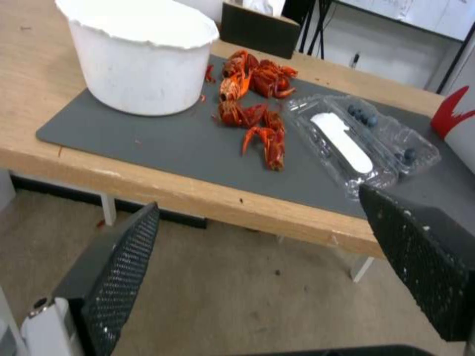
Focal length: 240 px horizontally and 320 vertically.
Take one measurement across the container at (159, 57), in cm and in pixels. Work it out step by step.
True span ≈ 18.4 cm
Edge pixels: (78, 57), (208, 57)
Apparent span = 208 - 78 = 130 px
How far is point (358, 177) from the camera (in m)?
0.35
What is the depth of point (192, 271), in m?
1.10
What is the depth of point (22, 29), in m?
0.47
